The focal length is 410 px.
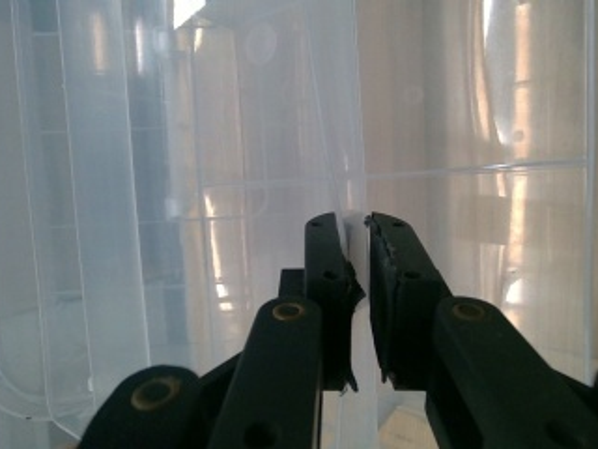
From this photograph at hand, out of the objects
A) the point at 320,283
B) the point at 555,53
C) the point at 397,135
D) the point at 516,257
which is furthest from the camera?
the point at 397,135

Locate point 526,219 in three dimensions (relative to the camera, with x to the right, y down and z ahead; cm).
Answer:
(14.3, -0.3, 25.0)

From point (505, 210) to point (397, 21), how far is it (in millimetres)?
150

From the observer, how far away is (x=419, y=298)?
0.08 metres

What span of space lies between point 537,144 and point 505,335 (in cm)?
22.0

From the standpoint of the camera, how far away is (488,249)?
0.27 meters

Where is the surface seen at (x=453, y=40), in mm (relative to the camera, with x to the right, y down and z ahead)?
(102, -122, 264)

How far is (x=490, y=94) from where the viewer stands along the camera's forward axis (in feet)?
0.83

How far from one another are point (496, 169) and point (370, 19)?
5.45 inches

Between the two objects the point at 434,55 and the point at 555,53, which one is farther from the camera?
the point at 434,55

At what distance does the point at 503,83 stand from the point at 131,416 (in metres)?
0.27

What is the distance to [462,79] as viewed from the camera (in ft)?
0.86

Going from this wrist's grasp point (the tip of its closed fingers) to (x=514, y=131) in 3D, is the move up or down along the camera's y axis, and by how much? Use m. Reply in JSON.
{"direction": "up", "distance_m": 0.065}

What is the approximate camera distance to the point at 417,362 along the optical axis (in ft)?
0.26

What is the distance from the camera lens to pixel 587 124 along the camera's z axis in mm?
223

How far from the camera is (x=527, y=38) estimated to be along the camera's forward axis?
236mm

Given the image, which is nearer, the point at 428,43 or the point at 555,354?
the point at 555,354

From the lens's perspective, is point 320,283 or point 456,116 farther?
point 456,116

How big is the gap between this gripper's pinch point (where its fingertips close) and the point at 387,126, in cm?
19.3

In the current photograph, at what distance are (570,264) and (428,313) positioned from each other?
21.3 centimetres

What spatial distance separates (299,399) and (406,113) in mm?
258

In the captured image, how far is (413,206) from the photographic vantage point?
277 millimetres

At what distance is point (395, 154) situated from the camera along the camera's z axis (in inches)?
11.07

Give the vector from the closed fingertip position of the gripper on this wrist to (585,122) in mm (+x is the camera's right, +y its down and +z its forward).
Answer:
(150, -65, 110)

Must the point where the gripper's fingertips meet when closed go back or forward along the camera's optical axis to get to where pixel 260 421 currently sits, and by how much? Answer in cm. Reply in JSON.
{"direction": "back", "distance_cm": 6.3}

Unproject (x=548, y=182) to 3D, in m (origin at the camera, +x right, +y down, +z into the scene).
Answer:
(0.151, -0.025, 0.239)

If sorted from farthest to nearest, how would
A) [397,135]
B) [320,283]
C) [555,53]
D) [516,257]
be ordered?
[397,135], [516,257], [555,53], [320,283]
